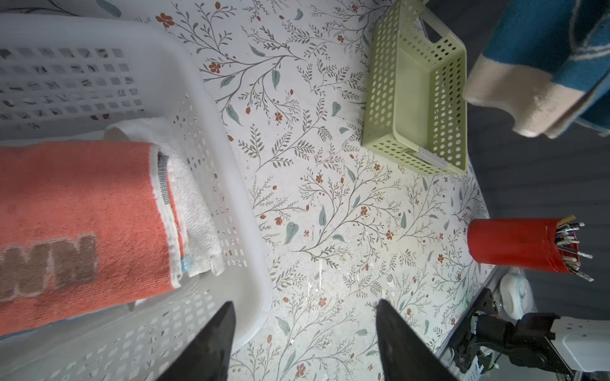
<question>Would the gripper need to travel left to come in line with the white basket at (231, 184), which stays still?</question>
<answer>yes</answer>
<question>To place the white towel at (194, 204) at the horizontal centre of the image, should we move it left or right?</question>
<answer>right</answer>
